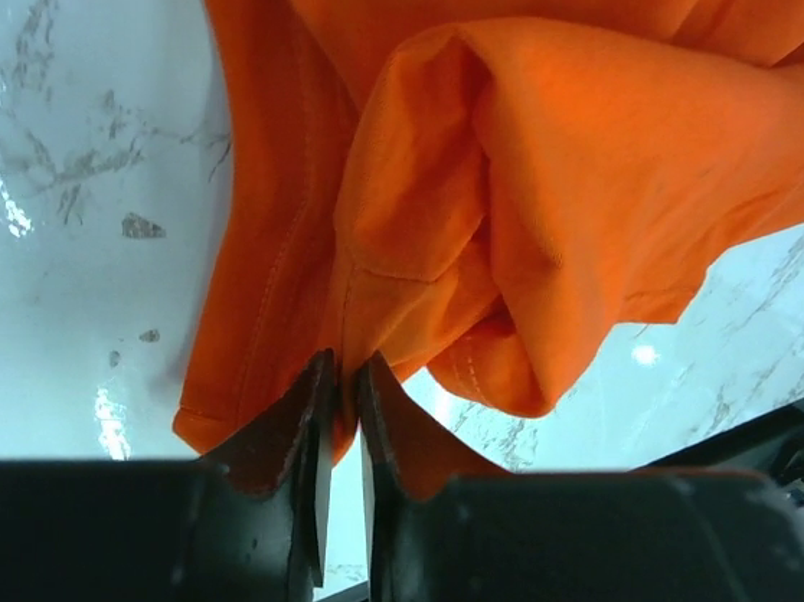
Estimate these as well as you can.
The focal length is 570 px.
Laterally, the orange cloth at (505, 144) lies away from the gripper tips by 3.6 cm right.
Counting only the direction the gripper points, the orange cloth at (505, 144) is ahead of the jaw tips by 2.5 cm.
